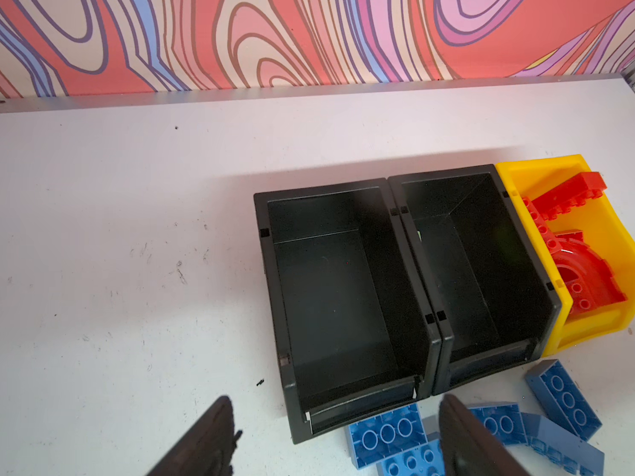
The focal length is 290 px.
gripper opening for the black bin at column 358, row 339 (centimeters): 12
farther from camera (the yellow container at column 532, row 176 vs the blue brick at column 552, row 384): yellow container
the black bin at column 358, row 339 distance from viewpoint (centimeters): 28
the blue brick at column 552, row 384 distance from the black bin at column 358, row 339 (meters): 0.19
